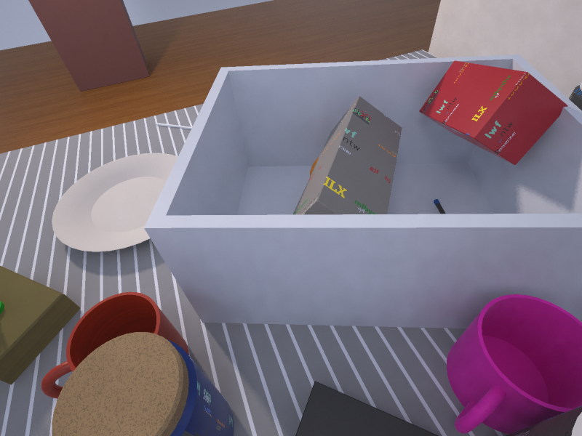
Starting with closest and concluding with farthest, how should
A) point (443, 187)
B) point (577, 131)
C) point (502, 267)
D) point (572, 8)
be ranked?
point (502, 267) → point (577, 131) → point (443, 187) → point (572, 8)

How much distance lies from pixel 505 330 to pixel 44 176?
74.5cm

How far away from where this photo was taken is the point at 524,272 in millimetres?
265

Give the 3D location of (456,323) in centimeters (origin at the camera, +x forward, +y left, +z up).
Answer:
(34.0, -17.8, -11.4)

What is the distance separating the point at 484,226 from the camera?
0.745 feet

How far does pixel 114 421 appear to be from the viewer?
17.7 centimetres

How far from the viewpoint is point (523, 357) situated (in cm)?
32.1

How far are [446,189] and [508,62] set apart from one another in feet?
0.598

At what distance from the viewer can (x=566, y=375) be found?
278 millimetres

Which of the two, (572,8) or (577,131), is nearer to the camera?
(577,131)

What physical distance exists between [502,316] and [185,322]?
0.335 meters

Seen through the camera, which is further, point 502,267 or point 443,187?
point 443,187

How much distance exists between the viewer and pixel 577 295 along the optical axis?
0.939 ft

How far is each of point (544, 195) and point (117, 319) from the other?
1.564 feet

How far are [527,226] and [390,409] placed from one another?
0.673ft

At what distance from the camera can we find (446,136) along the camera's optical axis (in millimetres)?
497

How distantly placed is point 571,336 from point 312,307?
22.4 centimetres

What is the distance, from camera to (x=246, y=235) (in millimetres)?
247

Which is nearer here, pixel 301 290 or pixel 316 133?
pixel 301 290

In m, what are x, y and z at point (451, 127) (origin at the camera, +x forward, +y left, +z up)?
(0.369, -0.186, 0.105)

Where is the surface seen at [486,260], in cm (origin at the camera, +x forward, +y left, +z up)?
(25.5, -15.7, -3.4)

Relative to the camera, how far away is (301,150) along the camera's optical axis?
20.89 inches

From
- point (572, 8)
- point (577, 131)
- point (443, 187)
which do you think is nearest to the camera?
point (577, 131)
